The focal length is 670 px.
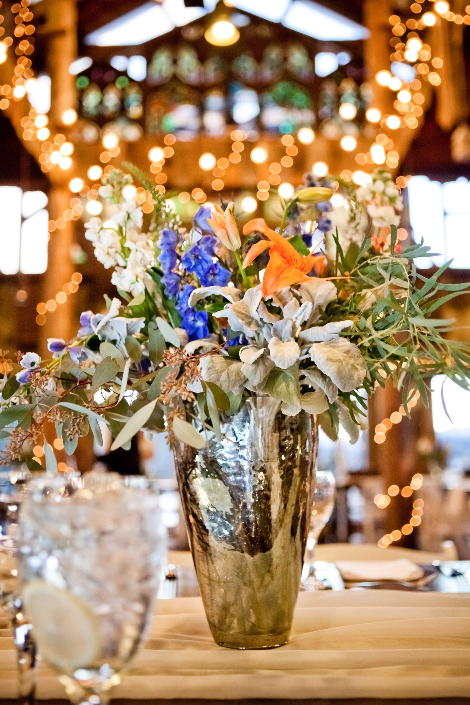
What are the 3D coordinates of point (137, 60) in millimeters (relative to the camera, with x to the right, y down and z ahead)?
(-1096, -3297, 7578)

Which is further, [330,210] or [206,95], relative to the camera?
[206,95]

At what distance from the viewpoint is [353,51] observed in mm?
7430

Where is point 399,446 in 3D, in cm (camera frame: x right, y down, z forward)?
(148, 85, 604)

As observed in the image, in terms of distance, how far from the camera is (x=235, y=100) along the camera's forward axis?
7289 mm

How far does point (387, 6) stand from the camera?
6.17 metres

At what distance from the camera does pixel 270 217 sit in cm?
666

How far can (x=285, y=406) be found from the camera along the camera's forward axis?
0.63 meters

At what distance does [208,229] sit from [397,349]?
0.27 meters

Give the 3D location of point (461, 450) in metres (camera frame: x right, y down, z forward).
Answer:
(2.46, 1.07, 7.28)

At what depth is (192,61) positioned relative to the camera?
7531 mm

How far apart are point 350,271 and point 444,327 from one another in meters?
0.16

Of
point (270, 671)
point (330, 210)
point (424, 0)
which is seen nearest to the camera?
point (270, 671)

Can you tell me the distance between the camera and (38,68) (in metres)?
6.52

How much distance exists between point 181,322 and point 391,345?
24 centimetres

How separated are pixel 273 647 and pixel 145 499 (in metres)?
0.34

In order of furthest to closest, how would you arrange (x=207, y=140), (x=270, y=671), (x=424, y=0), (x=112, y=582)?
(x=207, y=140), (x=424, y=0), (x=270, y=671), (x=112, y=582)

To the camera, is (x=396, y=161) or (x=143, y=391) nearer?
(x=143, y=391)

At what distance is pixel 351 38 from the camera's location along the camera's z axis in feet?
24.5

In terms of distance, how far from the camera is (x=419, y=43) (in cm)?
512

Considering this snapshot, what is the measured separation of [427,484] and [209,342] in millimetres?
5697

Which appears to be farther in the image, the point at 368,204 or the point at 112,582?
the point at 368,204

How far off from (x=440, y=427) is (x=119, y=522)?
6838mm
